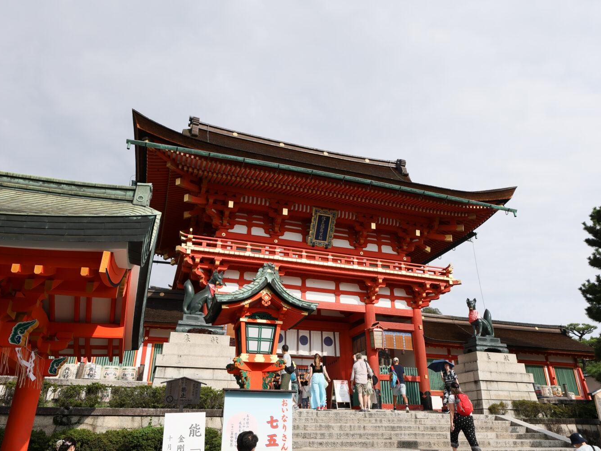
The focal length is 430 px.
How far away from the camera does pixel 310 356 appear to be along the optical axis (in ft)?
59.2

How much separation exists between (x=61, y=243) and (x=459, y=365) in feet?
46.5

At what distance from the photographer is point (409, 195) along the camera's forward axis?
712 inches

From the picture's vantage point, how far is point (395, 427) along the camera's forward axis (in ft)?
34.3

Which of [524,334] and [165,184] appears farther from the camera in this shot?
[524,334]

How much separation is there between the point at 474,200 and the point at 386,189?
14.7ft

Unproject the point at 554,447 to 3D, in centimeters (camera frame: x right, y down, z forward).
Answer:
(578, 506, 976)

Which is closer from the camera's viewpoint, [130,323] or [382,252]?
[130,323]

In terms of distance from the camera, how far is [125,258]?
15.0 ft

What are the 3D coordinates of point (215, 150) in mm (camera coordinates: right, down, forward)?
(-3103, -2736, 15832)

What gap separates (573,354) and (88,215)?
82.2 feet

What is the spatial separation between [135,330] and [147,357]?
10581 millimetres

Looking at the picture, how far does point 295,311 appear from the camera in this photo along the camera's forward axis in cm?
842

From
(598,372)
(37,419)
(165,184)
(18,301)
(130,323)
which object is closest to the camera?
(18,301)

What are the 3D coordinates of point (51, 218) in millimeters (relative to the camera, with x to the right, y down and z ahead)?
(-2534, -72, 4419)

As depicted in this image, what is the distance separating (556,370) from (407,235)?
11.2 metres

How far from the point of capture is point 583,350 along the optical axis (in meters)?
22.2

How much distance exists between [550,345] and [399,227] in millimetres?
10699

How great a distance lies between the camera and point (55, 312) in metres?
6.64

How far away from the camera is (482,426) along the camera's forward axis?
11.2 meters

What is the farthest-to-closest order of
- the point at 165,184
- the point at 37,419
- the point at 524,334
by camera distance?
1. the point at 524,334
2. the point at 165,184
3. the point at 37,419

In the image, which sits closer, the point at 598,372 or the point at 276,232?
the point at 598,372

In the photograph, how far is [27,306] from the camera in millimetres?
5087
